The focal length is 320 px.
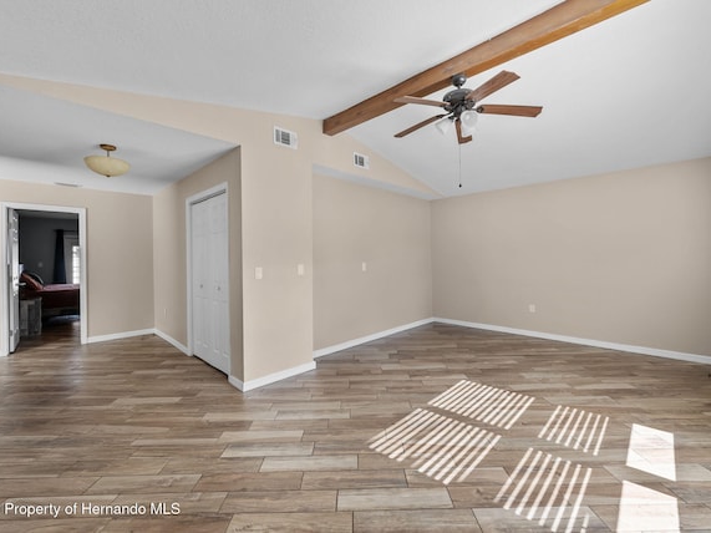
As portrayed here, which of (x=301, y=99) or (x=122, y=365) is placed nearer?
(x=301, y=99)

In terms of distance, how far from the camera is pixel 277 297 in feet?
11.2

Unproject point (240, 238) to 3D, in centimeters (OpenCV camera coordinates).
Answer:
(-114, -28, 316)

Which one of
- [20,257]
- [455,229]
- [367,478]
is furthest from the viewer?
[20,257]

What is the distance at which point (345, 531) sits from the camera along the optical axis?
4.93 feet

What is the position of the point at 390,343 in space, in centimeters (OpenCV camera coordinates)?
(53, 116, 484)

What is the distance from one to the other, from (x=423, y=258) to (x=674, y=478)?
450 cm

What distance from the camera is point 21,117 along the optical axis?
249 centimetres

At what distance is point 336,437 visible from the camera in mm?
2292

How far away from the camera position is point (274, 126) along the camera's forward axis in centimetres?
338

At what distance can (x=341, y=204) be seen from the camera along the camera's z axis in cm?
459

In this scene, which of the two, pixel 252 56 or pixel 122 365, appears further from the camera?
pixel 122 365

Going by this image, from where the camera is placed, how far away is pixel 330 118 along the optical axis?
3.73 metres

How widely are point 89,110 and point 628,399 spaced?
5.07 m

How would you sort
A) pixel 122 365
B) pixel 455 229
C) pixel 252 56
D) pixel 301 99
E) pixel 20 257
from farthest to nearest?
pixel 20 257 → pixel 455 229 → pixel 122 365 → pixel 301 99 → pixel 252 56

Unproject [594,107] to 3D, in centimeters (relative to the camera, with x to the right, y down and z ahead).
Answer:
(234, -156, 316)

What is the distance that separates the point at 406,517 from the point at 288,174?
10.2 feet

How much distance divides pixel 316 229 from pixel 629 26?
11.1ft

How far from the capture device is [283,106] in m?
3.24

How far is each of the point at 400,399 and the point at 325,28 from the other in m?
2.97

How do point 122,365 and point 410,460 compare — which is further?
point 122,365

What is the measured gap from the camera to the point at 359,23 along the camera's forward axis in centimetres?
211

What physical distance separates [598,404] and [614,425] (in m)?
0.38
